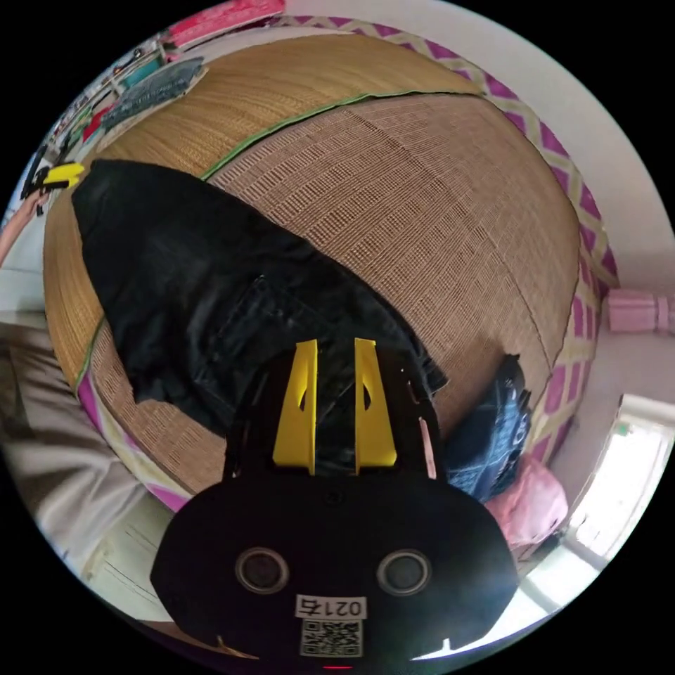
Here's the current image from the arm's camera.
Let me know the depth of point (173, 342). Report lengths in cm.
23.1 cm.

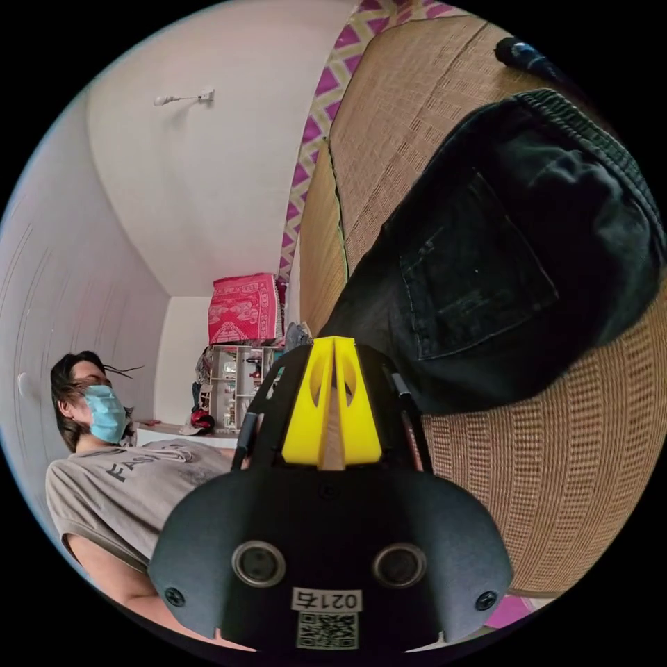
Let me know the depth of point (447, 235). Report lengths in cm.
18.4 cm.

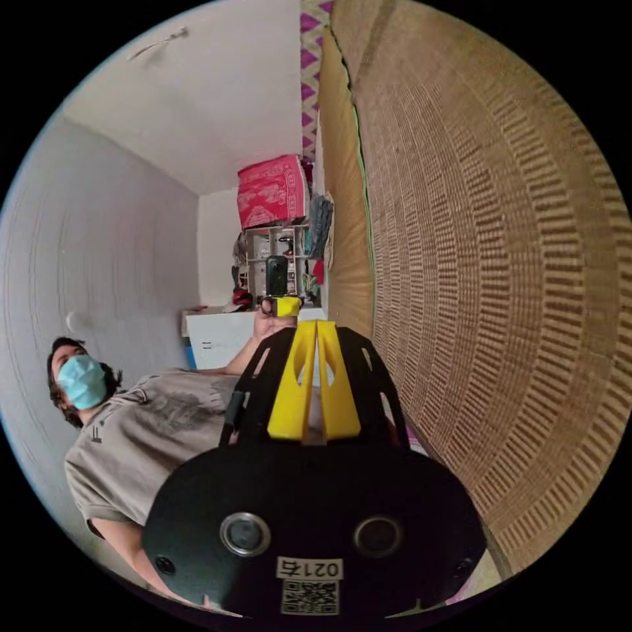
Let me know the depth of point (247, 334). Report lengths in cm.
244.8 cm.

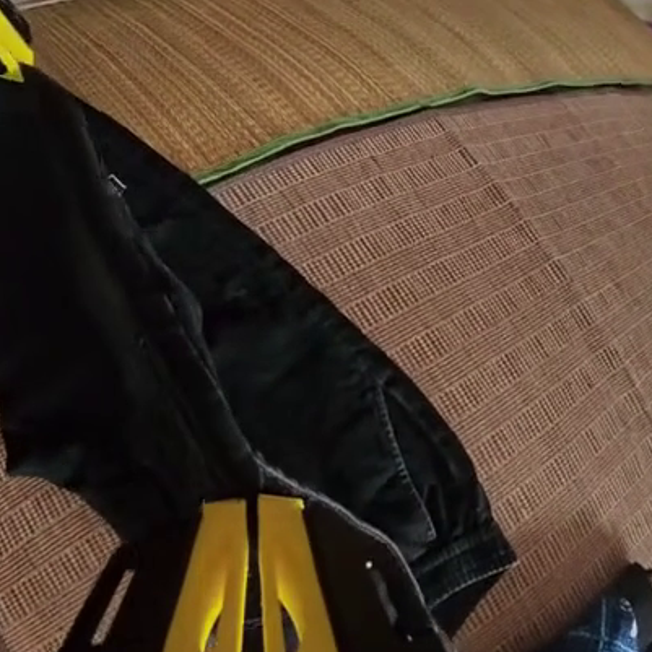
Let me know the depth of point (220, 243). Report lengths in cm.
43.9 cm.

